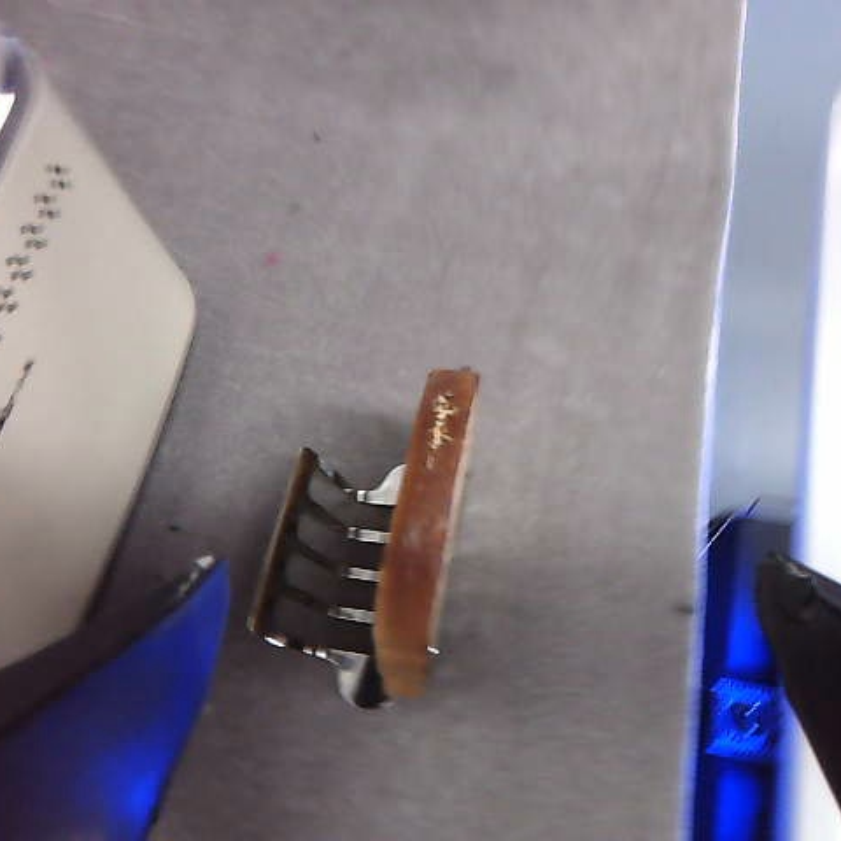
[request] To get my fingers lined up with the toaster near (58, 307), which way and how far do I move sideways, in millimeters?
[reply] 169 mm to the left
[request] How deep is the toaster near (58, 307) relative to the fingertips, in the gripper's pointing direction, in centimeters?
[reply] Approximately 19.1 cm
